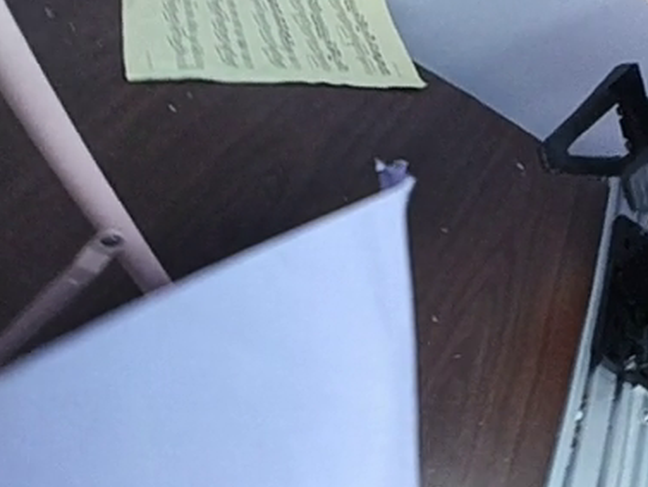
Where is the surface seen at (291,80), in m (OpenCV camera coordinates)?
(-0.032, -0.151, 0.523)

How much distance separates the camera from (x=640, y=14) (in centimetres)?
51.1

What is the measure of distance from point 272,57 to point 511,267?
295mm

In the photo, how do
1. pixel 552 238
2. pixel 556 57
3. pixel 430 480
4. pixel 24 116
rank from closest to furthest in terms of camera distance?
pixel 24 116
pixel 430 480
pixel 552 238
pixel 556 57

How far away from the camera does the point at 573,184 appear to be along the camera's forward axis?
565 millimetres

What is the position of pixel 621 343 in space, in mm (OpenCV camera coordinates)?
(249, 81, 435)

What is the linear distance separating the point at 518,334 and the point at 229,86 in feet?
1.049

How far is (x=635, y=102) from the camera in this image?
271mm

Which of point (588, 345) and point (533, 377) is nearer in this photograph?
point (533, 377)

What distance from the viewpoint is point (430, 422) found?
35.6 cm

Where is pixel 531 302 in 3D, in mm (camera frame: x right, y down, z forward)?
(168, 46, 445)

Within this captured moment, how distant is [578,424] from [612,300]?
0.419 feet

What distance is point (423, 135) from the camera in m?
0.534

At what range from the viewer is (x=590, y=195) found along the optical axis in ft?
1.850

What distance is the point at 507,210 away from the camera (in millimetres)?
505

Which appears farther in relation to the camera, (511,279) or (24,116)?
(511,279)

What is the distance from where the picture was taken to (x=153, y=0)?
546 mm

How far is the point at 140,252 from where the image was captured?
0.217 metres

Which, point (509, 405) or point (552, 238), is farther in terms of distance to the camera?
point (552, 238)

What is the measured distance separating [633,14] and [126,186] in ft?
1.689

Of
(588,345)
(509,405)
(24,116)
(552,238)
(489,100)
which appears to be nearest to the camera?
(24,116)

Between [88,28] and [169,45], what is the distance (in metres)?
0.083

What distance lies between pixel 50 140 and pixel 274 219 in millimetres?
264
